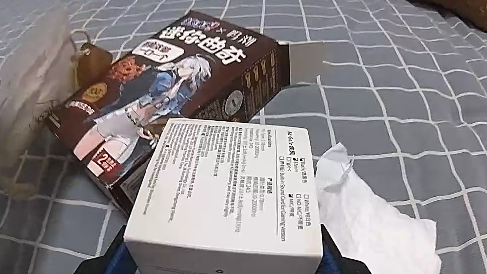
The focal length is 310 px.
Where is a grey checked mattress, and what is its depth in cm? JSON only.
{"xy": [466, 99], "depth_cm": 22.9}
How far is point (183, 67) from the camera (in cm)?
18.8
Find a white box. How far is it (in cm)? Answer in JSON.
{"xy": [224, 216], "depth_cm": 10.5}
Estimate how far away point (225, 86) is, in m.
0.177
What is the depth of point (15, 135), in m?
0.150
